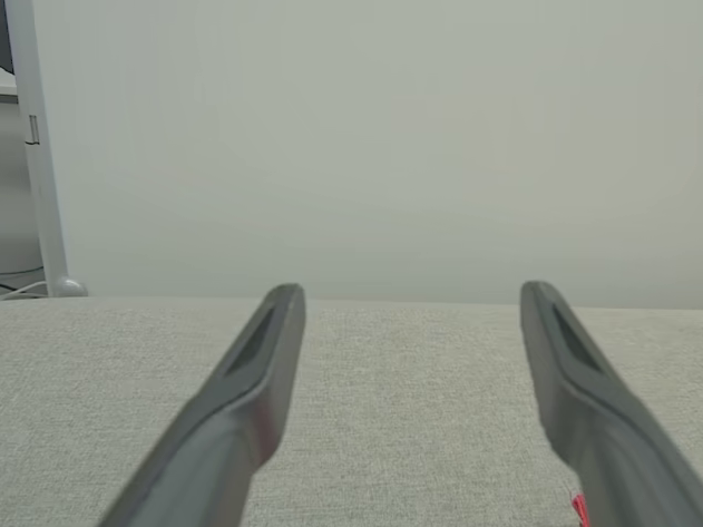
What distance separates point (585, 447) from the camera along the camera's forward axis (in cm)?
7.7

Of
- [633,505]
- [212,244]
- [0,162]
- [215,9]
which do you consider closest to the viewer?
[633,505]

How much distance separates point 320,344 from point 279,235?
29.3 centimetres

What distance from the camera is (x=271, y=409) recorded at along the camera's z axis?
86 millimetres

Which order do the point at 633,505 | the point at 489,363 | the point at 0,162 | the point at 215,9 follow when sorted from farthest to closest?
the point at 0,162
the point at 215,9
the point at 489,363
the point at 633,505

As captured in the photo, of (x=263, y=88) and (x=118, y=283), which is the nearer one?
(x=263, y=88)

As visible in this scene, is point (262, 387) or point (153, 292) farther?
point (153, 292)

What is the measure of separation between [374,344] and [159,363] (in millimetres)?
149

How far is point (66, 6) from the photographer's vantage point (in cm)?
56.7

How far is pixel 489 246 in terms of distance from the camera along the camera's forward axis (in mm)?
679

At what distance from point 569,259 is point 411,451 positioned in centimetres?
47.0

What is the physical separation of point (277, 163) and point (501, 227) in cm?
28.3

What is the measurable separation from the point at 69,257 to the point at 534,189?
571 mm

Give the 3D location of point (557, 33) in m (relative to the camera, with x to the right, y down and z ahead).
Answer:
(0.224, -0.249, 0.574)

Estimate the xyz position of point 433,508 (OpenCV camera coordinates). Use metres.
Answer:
(0.042, 0.124, 0.271)

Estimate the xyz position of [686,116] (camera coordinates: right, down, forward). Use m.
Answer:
(0.395, -0.174, 0.611)

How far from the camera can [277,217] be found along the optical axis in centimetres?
66.1

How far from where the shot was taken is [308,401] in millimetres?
338

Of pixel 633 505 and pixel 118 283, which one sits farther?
pixel 118 283

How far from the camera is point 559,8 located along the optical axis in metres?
0.563

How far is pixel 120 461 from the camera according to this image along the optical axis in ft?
0.941

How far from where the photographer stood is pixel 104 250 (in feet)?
2.227

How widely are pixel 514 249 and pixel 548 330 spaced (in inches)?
24.20
